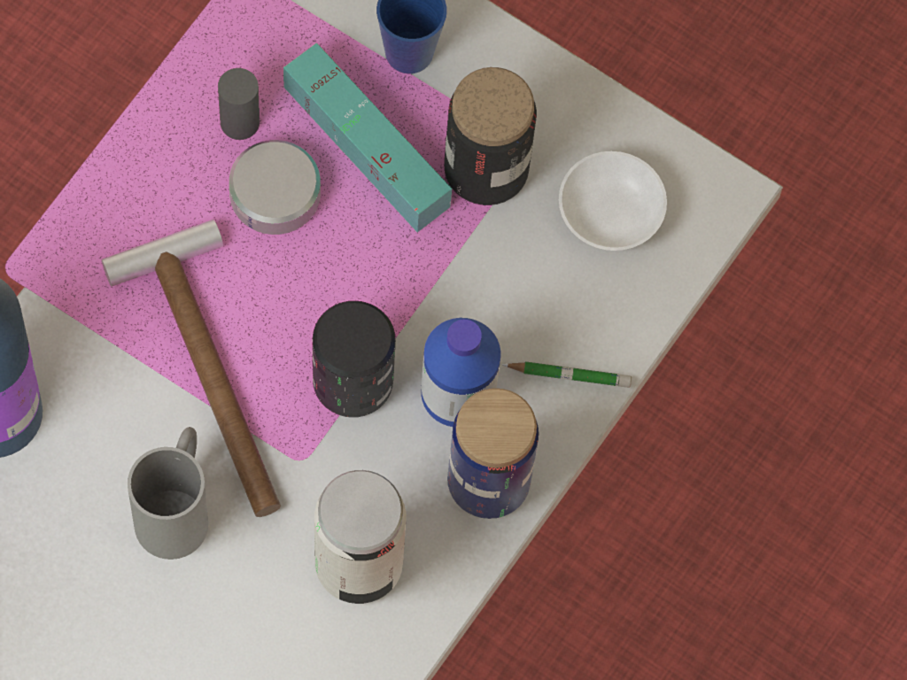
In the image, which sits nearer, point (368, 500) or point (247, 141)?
point (368, 500)

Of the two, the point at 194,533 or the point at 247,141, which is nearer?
the point at 194,533

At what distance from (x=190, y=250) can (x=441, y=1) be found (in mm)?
330

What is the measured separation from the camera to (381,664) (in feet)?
9.801

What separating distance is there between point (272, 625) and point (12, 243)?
1.134m

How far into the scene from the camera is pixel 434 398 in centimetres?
302.8

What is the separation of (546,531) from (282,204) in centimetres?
90.4

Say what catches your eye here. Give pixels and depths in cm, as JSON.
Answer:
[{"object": "cup", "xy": [410, 32], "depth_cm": 321.1}, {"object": "marker", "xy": [571, 374], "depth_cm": 308.3}]

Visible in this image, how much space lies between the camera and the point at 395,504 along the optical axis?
288.1 cm

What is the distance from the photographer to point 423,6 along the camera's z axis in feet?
10.396

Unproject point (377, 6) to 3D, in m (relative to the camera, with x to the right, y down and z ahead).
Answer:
(-0.070, -0.310, 3.127)

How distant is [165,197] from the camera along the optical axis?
10.313ft

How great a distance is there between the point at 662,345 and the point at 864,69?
112.2 cm

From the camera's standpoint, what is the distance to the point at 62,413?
10.049 ft

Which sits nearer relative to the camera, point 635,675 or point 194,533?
point 194,533

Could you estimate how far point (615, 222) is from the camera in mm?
3148

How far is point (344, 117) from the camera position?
3.131 meters

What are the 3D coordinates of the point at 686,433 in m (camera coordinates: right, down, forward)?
(0.273, 0.110, 3.949)
